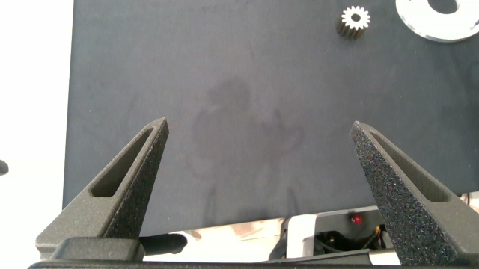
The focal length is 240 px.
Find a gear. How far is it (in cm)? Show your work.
Location: (355, 21)
Edges: (341, 16), (365, 28)
Apparent size = sqrt((365 - 341)^2 + (28 - 16)^2) = 27 px
True size ≈ 4.0 cm
Depth = focal length * true size / apparent size = 240 * 4.0 / 27 = 35.6 cm
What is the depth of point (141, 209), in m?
0.091
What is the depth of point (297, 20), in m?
0.399
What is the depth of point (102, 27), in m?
0.405
